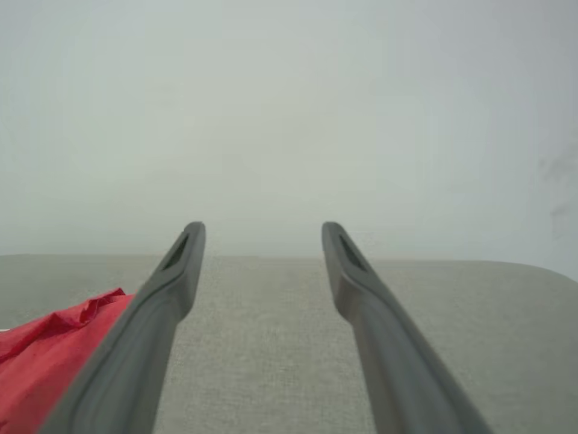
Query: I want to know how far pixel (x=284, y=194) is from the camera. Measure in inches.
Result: ~23.7 inches
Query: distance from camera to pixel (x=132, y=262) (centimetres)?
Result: ~46.8 centimetres
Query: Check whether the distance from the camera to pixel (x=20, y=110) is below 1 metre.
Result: yes
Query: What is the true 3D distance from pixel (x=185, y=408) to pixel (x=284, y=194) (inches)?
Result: ~16.9 inches
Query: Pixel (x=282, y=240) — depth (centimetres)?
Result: ~63.8 centimetres
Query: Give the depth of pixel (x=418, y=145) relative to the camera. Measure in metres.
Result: ~0.554 metres
